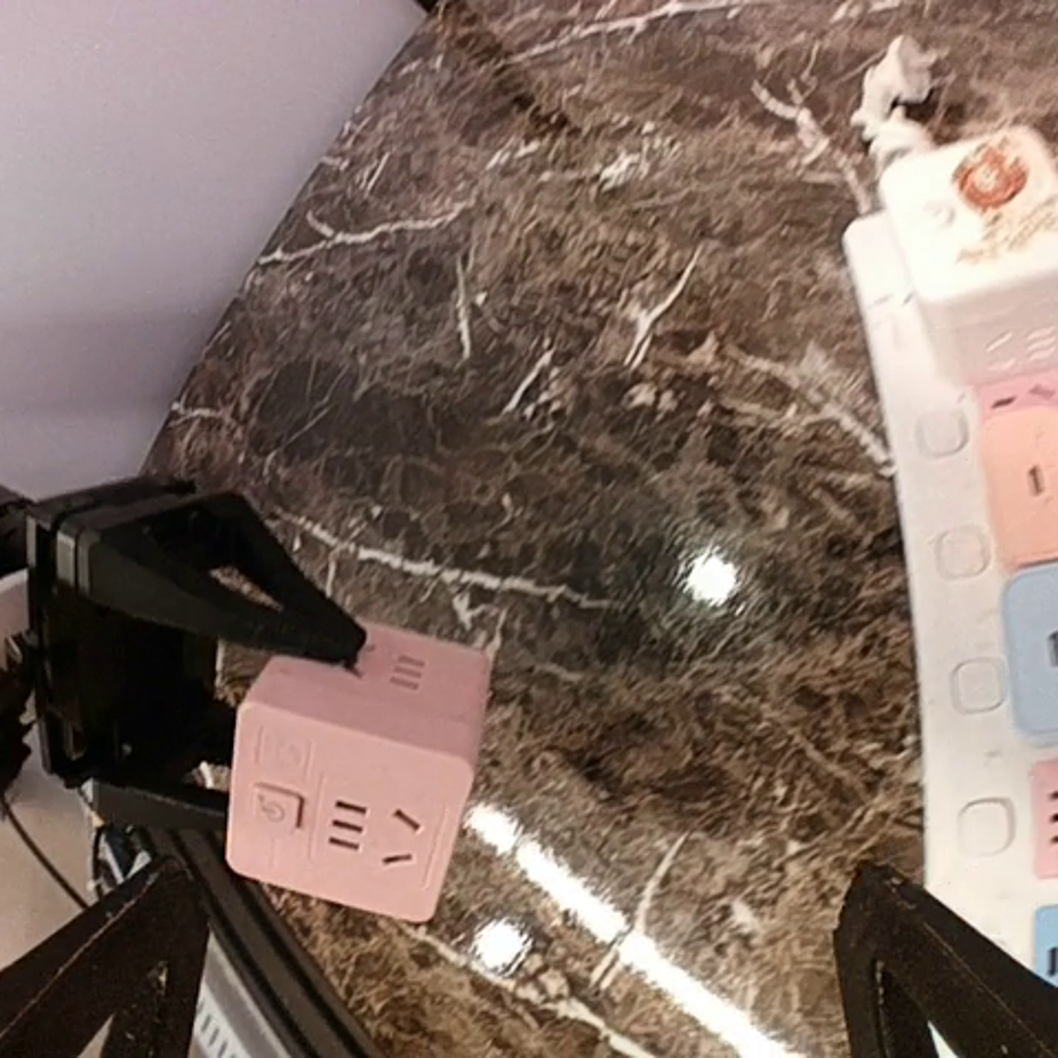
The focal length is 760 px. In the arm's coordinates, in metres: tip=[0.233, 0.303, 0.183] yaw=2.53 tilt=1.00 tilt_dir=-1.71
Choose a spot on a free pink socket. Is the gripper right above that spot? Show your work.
Free pink socket: at (353, 761)
Spot straight below the gripper: (834, 849)
Gap right in the image ≈ -0.070 m
Gap up in the image ≈ 0.027 m
Image right, in the arm's axes = (cos(yaw), sin(yaw)) = (cos(2.53), sin(2.53)) = (-0.819, 0.574)
Image up, in the arm's axes = (-sin(yaw), cos(yaw)) = (-0.574, -0.819)
Move = gap right · image right + gap up · image up = -0.070 · (-0.819, 0.574) + 0.027 · (-0.574, -0.819) = (0.042, -0.062) m
New position = tip + move = (0.233, 0.303) + (0.042, -0.062) = (0.275, 0.241) m
Distance to move = √(0.042² + (-0.062)²) = 0.075 m
Lined up (within 0.02 m)? 0.075 ≥ 0.02, so no
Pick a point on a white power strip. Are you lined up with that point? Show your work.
White power strip: at (1054, 838)
Spot straight below the gripper: (834, 849)
Gap right in the image ≈ 0.074 m
Gap up in the image ≈ -0.005 m
Image right, in the arm's axes = (cos(yaw), sin(yaw)) = (cos(2.53), sin(2.53)) = (-0.819, 0.574)
Image up, in the arm's axes = (-sin(yaw), cos(yaw)) = (-0.574, -0.819)
Move = gap right · image right + gap up · image up = 0.074 · (-0.819, 0.574) + (-0.005) · (-0.574, -0.819) = (-0.058, 0.047) m
New position = tip + move = (0.233, 0.303) + (-0.058, 0.047) = (0.175, 0.350) m
Distance to move = √((-0.058)² + 0.047²) = 0.075 m
Lined up (within 0.02 m)? 0.075 ≥ 0.02, so no
